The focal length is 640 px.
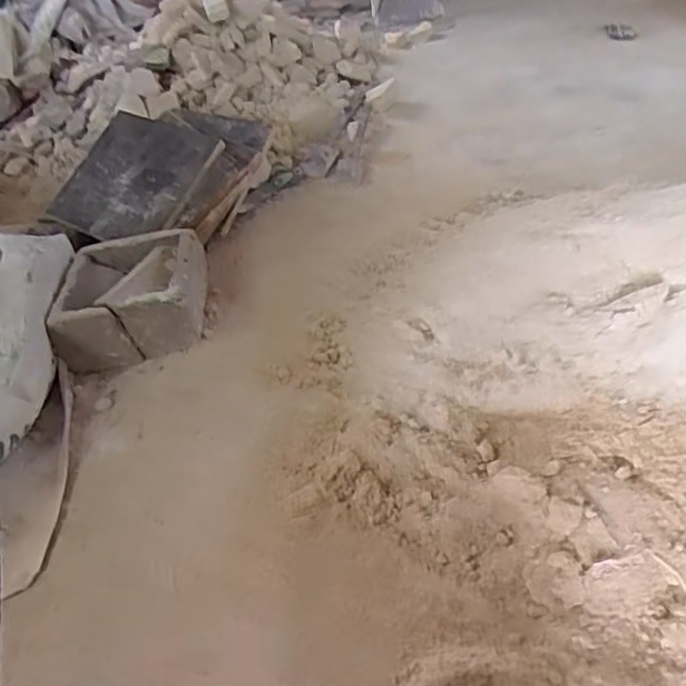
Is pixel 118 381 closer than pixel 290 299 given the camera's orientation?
Yes

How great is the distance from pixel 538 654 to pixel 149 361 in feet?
2.049

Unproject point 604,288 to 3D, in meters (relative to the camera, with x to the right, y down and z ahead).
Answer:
(0.295, -0.061, 0.716)

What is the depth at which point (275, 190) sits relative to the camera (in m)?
1.198

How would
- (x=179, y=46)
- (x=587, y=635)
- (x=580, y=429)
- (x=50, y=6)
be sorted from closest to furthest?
1. (x=587, y=635)
2. (x=580, y=429)
3. (x=179, y=46)
4. (x=50, y=6)

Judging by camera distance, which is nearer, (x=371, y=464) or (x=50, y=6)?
(x=371, y=464)

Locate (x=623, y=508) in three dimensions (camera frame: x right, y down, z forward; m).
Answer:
(0.279, 0.165, 0.628)

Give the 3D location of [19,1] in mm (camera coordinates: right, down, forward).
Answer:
(-823, -868, 1656)

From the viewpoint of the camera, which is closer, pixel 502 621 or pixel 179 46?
pixel 502 621

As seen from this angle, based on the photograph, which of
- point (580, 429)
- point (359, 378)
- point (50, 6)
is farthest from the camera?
point (50, 6)

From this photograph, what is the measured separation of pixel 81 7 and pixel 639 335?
63.26 inches

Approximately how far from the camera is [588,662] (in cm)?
57.9

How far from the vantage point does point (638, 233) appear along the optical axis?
2.269ft

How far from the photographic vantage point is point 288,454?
2.544 ft

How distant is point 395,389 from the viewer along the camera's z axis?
0.776 meters

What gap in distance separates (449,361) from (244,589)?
0.348 metres

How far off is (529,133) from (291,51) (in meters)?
0.547

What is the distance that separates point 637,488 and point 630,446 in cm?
5.0

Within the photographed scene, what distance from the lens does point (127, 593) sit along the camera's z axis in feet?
2.254

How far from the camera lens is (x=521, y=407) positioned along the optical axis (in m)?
0.748

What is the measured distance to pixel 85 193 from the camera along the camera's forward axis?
1085 millimetres

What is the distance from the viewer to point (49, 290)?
0.900m

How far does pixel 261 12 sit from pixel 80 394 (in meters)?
0.915
